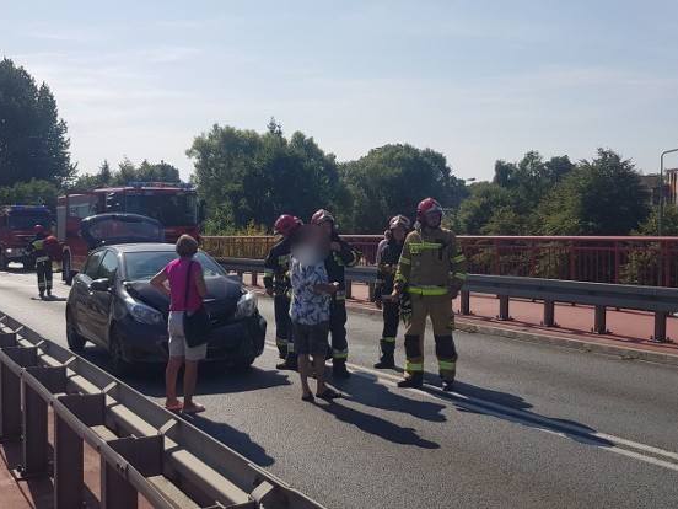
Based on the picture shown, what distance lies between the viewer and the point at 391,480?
6018 mm

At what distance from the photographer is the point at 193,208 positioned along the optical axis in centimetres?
2739

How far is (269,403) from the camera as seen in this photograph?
28.1 ft

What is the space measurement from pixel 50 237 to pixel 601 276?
42.9 feet

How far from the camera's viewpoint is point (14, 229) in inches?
1497

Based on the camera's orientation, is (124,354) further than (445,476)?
Yes

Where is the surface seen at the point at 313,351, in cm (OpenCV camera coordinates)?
(-23, 86, 853)

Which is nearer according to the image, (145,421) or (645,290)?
(145,421)

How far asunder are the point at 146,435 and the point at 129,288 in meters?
6.17

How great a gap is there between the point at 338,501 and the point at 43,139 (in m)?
73.0

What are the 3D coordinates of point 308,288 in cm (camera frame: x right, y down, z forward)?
(-27, 30, 848)

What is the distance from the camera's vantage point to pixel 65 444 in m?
4.66

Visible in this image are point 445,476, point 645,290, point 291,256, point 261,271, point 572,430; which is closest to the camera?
point 445,476

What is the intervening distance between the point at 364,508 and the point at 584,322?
1021 centimetres

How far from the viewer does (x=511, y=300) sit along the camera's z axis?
18.7m

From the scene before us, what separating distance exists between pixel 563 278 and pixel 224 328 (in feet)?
23.6

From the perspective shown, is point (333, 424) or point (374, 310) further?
point (374, 310)

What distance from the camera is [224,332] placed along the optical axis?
9640 mm

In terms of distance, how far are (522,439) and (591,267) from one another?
7777 millimetres

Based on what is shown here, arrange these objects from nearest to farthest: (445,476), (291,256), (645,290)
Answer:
(445,476), (291,256), (645,290)

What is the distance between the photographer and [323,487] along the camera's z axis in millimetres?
5838

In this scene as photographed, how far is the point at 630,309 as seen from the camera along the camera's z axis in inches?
509

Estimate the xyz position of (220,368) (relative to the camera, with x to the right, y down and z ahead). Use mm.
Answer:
(-1308, 1255, 10523)
